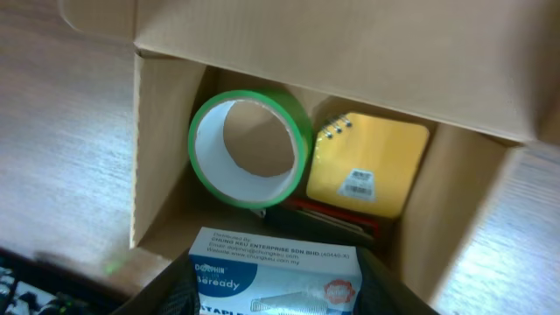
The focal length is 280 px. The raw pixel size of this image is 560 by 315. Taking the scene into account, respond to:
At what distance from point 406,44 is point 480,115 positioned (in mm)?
44

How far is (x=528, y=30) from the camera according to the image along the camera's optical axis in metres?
0.11

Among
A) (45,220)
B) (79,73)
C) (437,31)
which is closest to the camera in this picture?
(437,31)

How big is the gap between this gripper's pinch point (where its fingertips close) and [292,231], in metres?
0.15

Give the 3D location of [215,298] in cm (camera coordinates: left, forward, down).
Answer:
(1.9, 8.7, 4.4)

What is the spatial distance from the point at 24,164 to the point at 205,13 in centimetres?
34.8

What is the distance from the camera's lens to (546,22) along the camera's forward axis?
0.11 metres

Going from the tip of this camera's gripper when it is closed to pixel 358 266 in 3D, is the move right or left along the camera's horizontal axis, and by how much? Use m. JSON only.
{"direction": "right", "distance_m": 0.023}

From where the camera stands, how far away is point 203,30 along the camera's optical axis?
13.7 centimetres

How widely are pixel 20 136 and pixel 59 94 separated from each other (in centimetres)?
8.6

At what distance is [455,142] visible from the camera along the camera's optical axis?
17.7cm

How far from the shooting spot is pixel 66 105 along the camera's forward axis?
0.971ft

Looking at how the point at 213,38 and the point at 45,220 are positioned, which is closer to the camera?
the point at 213,38

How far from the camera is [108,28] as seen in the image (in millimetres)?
142

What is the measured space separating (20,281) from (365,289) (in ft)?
1.59

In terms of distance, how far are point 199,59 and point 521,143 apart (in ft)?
0.50

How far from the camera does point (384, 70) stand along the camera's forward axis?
0.12m

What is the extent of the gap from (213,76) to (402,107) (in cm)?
15.4

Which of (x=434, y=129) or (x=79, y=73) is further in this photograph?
(x=79, y=73)

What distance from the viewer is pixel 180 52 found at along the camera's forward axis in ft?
0.47

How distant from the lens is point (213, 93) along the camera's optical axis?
236mm

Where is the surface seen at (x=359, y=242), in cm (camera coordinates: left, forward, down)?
(-6.5, 22.5, 6.8)

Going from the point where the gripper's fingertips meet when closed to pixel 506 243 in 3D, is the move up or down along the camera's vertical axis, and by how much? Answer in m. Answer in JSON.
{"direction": "down", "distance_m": 0.037}

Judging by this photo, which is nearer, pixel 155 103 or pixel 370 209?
pixel 155 103

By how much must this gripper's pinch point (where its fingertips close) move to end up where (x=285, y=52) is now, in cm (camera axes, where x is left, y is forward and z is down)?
(-0.4, 3.6, -8.3)

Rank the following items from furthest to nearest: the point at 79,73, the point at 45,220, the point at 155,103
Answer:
the point at 45,220, the point at 79,73, the point at 155,103

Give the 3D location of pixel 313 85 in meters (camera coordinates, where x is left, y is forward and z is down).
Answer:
(-0.017, 0.132, -0.033)
